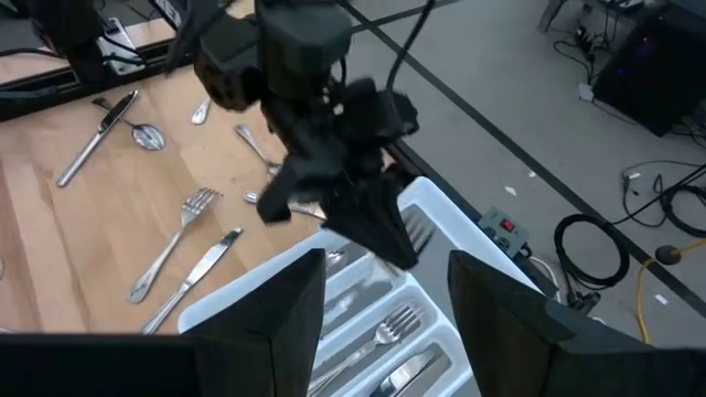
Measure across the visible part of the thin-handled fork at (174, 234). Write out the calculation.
Real size ≈ 18.4 cm
Edge pixels: (129, 298), (208, 189)
Apparent size = √((208 − 129)² + (298 − 189)²) = 135 px
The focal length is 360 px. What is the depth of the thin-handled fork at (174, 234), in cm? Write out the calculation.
Distance = focal length × real size ÷ apparent size = 360 × 18.4 ÷ 135 = 49.1 cm
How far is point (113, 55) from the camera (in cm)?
66.1
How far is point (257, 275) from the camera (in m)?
0.448
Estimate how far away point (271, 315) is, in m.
0.065
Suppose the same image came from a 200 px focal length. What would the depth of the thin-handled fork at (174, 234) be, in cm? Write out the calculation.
Distance = focal length × real size ÷ apparent size = 200 × 18.4 ÷ 135 = 27.3 cm
